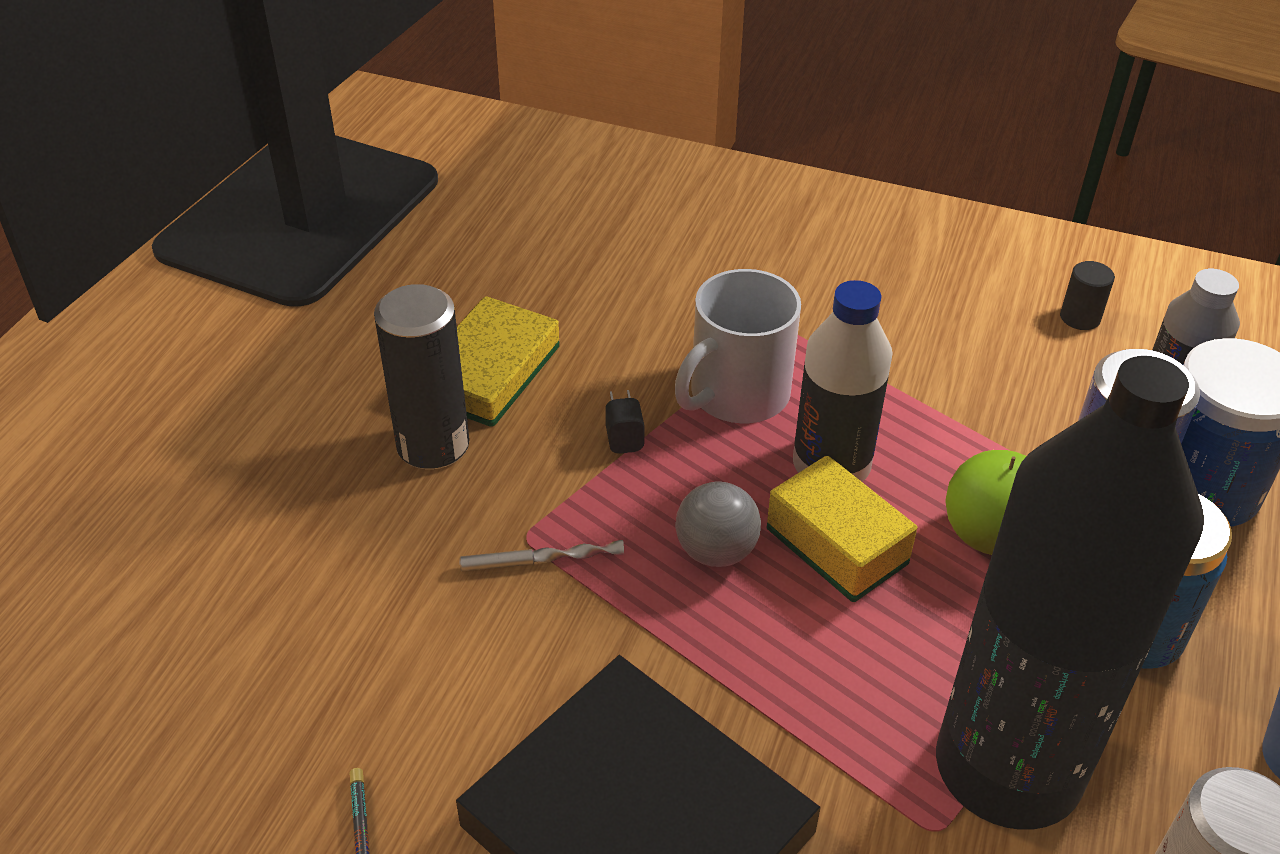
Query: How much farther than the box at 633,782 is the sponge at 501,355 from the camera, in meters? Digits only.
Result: 0.260
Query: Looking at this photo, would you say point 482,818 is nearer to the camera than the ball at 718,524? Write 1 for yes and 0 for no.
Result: 1
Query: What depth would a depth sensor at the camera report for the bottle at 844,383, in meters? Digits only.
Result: 0.894
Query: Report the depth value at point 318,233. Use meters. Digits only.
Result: 1.162
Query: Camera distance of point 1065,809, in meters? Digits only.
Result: 0.774
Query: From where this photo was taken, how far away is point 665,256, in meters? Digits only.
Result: 1.159
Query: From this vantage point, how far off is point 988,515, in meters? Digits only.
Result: 0.882
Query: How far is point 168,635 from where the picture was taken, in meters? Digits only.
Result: 0.873
